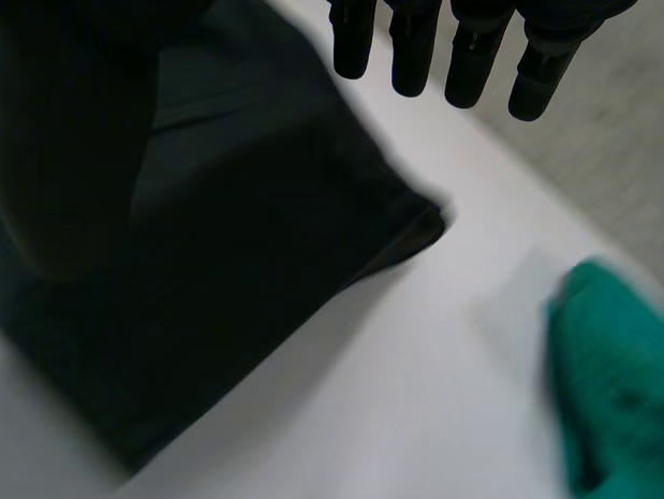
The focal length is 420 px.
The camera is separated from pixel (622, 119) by 50.8 cm.
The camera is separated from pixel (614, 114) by 50.9 cm.
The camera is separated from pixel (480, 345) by 27.3 cm.
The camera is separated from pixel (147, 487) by 13.0 cm.
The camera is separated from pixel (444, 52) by 56.7 cm.
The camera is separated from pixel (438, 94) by 59.4 cm.
